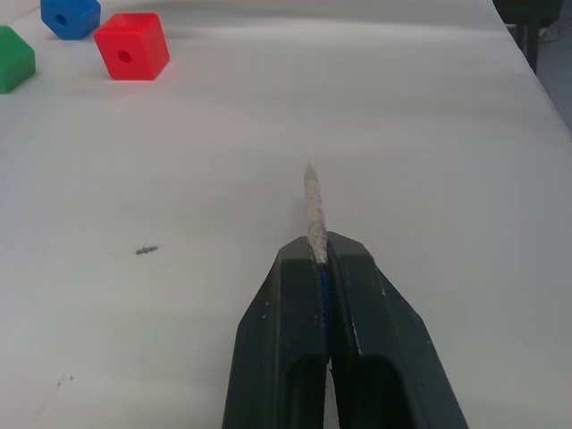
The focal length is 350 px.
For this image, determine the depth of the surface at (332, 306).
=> I'd estimate 7.3 centimetres.
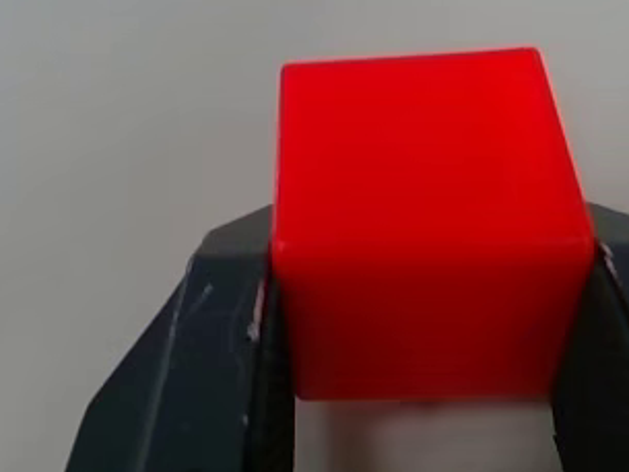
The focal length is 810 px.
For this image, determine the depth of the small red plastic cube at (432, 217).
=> I'd estimate 7.5 centimetres.
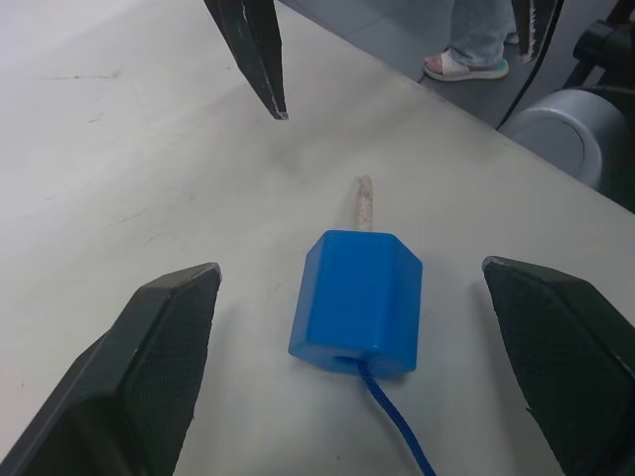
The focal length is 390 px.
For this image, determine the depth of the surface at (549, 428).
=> I'd estimate 7.3 centimetres.
